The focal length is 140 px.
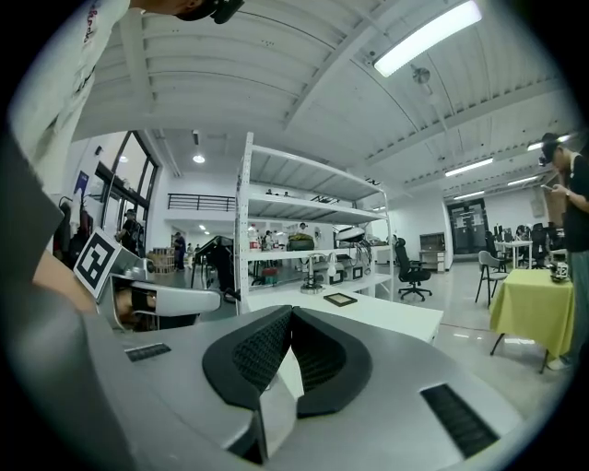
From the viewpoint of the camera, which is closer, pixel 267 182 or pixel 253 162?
pixel 253 162

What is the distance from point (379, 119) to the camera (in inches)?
60.94

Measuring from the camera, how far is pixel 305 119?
5.547 ft

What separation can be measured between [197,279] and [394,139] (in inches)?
213.79

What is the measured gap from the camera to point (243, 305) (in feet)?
2.605

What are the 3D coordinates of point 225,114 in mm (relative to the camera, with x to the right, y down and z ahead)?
(-923, -1619, 1399)

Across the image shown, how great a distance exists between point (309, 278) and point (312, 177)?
1135 mm

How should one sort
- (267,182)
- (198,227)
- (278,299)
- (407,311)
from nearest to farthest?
(407,311) < (278,299) < (267,182) < (198,227)

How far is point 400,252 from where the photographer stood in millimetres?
2304

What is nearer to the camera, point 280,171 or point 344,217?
point 280,171

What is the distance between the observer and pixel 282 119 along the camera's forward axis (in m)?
1.668

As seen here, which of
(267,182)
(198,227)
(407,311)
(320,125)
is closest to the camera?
(407,311)

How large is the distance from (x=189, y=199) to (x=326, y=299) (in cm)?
734.1

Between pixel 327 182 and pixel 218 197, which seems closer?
pixel 327 182

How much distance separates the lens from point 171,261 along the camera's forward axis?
3.872 metres

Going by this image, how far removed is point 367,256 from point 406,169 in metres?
3.081

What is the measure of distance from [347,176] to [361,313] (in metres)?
1.403

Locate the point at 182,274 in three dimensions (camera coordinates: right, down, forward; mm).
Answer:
(-3614, 1255, 3716)

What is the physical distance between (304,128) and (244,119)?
0.913 metres

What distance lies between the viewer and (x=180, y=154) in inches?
168.88

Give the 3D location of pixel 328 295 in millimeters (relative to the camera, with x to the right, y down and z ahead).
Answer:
(191, 335, 730)

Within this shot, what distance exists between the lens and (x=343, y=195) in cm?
205.8

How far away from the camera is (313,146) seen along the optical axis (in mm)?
2062
